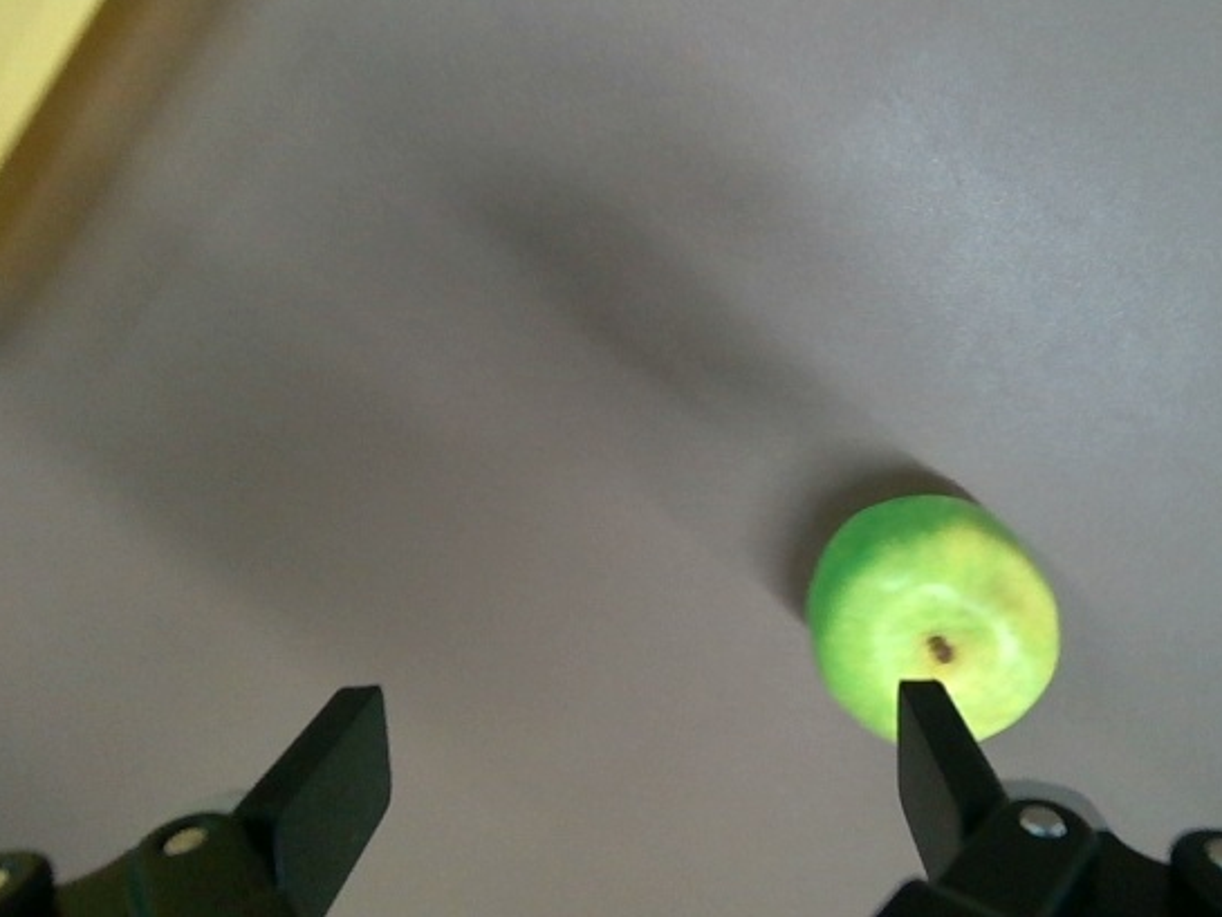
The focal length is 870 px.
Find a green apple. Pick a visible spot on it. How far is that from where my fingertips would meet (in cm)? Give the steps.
Where the fingertips would meet: at (643, 698), depth ≈ 16.4 cm
Green apple: at (927, 590), depth ≈ 25.9 cm
Ahead = object depth - fingertip depth = 25.9 - 16.4 = 9.5 cm
Right of the fingertips ≈ 7.8 cm
Down from the fingertips ≈ 0.2 cm
Distance = sqrt(ahead^2 + right^2 + down^2) = sqrt(9.5^2 + 7.8^2 + 0.2^2) = 12.3 cm
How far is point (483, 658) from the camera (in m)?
0.358
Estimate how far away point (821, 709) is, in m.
0.342
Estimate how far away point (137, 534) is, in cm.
36.8
